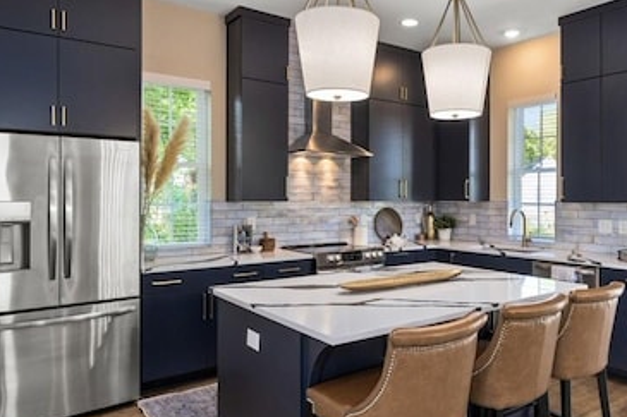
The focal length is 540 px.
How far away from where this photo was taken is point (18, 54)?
344 cm

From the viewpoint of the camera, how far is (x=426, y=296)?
2624 millimetres

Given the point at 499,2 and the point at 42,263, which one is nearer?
the point at 42,263

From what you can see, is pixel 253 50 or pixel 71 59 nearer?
pixel 71 59

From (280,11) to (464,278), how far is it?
2.87 metres

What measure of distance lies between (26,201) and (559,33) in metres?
4.47

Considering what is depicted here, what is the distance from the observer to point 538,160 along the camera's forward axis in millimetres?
5067

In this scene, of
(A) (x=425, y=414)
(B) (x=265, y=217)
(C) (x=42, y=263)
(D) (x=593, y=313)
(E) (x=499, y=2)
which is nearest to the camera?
(A) (x=425, y=414)

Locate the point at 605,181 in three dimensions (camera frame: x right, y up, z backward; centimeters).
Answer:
(236, 22, -406)

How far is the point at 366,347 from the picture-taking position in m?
2.46

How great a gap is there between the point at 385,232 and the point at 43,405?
135 inches

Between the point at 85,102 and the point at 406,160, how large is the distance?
10.2 ft

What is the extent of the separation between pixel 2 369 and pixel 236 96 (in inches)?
101

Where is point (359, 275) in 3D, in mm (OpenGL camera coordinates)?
(290, -399, -3207)

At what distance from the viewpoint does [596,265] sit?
12.7ft

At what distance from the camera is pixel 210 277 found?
4.11 metres

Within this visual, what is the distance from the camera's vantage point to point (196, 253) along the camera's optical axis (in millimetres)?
4645

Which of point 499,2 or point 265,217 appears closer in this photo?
point 499,2

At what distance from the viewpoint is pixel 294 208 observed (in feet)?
17.1

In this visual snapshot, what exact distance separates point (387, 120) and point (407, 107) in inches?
13.0

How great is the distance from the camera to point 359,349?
244 centimetres

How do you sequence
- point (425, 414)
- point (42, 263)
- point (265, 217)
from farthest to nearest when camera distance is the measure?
point (265, 217) → point (42, 263) → point (425, 414)

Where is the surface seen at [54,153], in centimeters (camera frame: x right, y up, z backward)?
(-155, 34, -348)
